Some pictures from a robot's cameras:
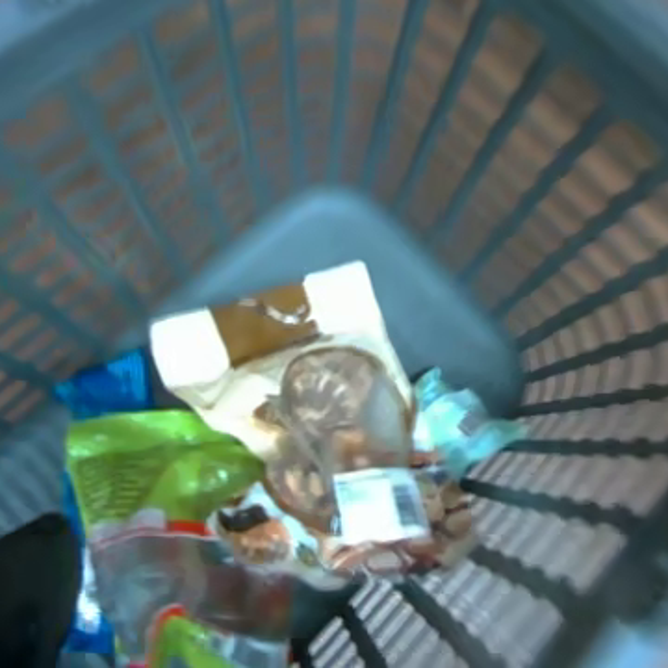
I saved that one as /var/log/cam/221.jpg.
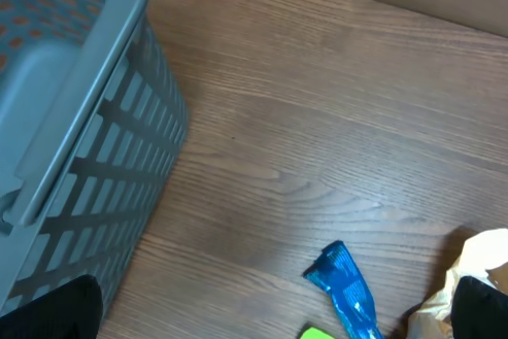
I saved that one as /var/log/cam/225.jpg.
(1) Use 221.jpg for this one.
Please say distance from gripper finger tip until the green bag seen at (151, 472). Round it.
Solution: Approximately 30 cm.
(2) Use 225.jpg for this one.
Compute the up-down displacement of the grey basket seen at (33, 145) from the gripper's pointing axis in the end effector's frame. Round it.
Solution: 2 cm up.
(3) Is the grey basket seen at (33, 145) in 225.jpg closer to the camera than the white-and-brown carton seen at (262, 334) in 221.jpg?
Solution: Yes.
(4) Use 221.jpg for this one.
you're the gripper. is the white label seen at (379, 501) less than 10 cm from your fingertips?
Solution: No.
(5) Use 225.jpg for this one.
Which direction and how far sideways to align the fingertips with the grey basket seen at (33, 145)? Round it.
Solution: 10 cm to the left.
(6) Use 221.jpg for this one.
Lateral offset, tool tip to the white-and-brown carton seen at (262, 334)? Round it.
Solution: 8 cm to the left.
